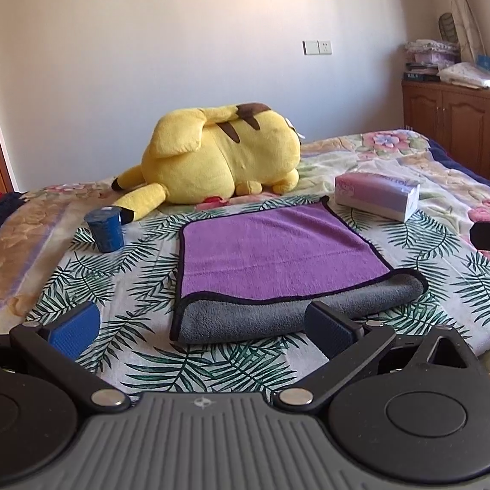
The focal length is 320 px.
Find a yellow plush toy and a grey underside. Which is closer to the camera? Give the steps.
Yellow plush toy: at (226, 151), depth ~ 72.0 cm
Grey underside: at (209, 321), depth ~ 31.3 cm
Depths: 31.3 < 72.0
Closer: grey underside
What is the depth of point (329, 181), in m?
0.749
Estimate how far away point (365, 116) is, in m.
1.663
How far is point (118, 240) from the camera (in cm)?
54.3
